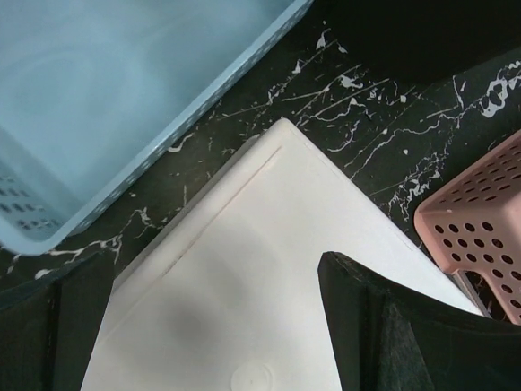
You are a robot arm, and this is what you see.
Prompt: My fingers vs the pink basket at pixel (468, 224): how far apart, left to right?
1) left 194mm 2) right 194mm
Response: 2

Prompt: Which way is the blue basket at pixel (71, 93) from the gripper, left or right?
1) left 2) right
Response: 1

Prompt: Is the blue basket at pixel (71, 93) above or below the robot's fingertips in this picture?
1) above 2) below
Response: 1

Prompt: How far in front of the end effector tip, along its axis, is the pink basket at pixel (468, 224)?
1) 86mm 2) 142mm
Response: 1

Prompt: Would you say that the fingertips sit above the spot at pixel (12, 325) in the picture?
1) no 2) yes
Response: 2

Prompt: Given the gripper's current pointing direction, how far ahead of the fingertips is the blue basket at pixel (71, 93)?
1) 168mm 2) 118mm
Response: 1

